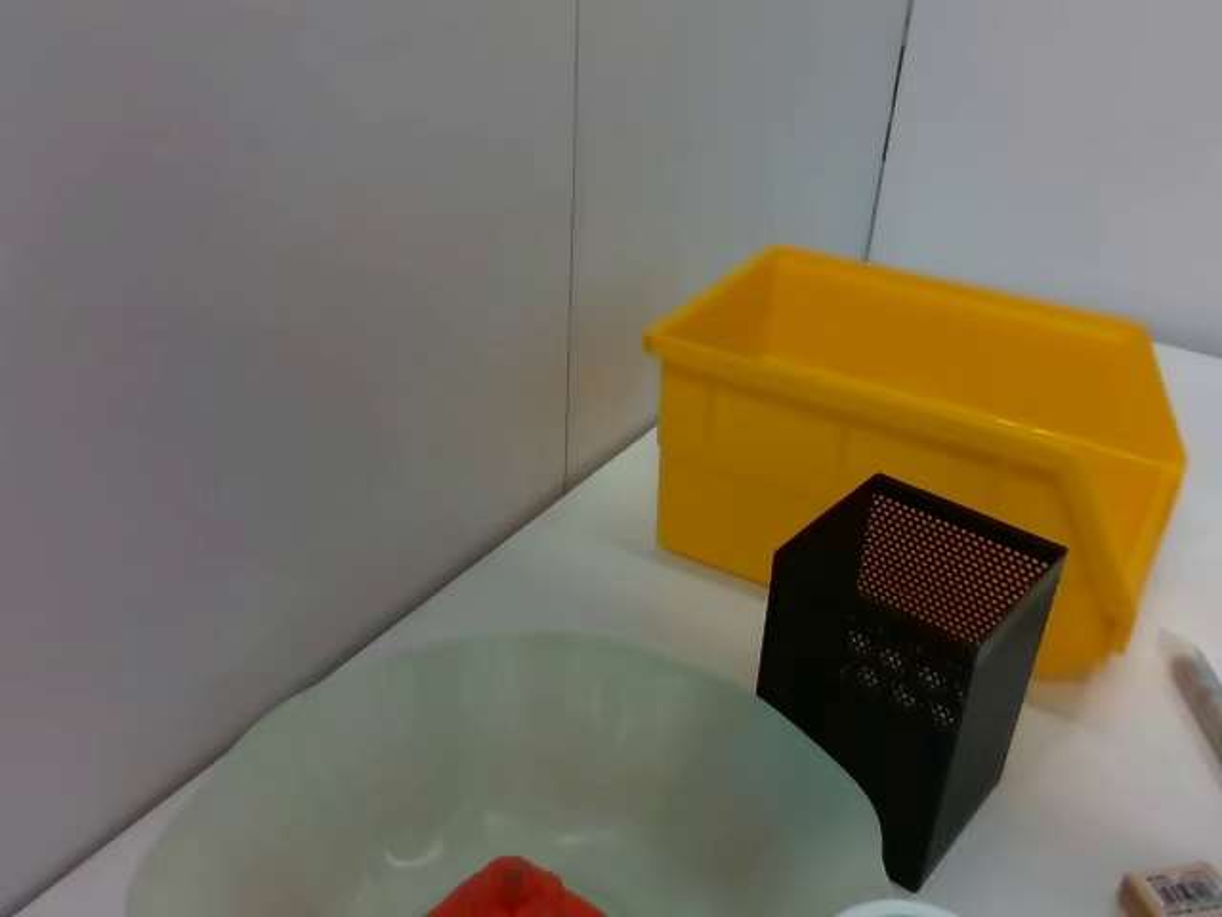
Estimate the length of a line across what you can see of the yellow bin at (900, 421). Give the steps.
Physical size ≈ 23.1 cm
Edge pixels: (656, 358), (1163, 527)
Size in pixels = √((1163 − 656)² + (527 − 358)²) = 534 px
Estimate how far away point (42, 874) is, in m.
0.391
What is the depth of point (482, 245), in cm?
48.8
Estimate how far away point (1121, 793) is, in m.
0.444
